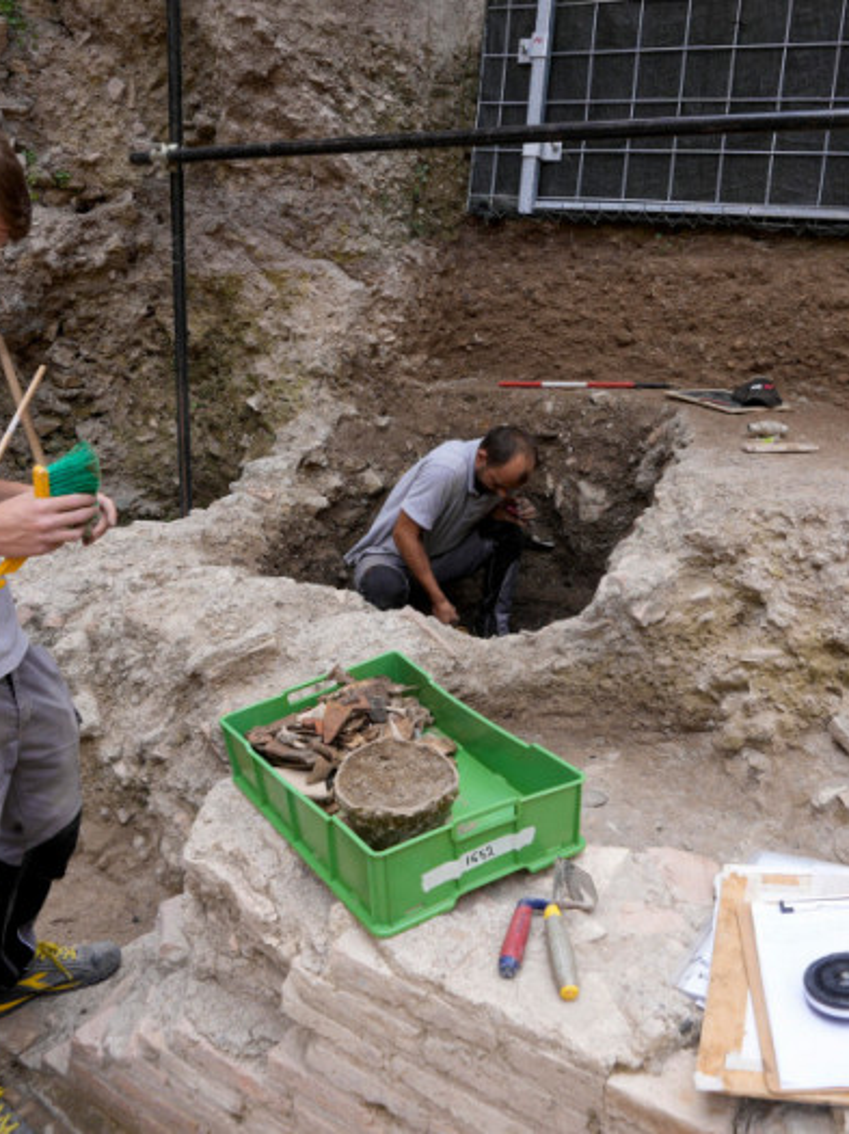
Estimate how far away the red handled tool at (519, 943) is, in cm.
225.6
